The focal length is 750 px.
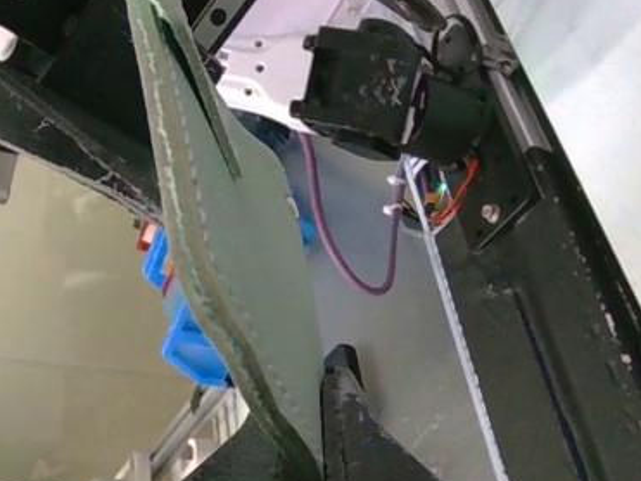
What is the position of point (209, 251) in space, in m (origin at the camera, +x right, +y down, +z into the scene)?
(-0.015, 0.002, 0.101)

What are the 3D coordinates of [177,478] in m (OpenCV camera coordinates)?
(-0.194, 0.321, 0.986)

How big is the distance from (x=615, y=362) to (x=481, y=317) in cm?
12.3

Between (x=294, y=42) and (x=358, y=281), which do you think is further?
(x=358, y=281)

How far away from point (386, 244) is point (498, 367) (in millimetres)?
194

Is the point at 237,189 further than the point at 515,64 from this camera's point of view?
No

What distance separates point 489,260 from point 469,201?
55 millimetres

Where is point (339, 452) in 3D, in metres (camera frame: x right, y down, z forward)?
(0.002, 0.027, 0.093)

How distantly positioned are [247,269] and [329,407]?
0.96 inches

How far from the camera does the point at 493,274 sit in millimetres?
548

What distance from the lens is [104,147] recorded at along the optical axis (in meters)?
0.214

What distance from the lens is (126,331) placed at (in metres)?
1.762

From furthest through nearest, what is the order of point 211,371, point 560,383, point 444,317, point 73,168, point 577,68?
point 211,371 > point 444,317 > point 577,68 > point 560,383 > point 73,168

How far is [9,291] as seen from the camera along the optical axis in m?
1.579

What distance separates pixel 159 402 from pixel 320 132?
1.603m

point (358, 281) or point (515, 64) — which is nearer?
point (515, 64)

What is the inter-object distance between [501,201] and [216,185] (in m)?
0.460

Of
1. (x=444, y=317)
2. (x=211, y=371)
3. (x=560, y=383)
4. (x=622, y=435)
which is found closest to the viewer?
(x=622, y=435)

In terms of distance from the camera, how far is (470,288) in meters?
0.565

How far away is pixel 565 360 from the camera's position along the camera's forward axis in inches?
18.61

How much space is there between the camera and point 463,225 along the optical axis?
584 millimetres

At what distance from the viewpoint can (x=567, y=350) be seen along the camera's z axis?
0.473 meters

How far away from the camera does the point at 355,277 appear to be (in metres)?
0.709
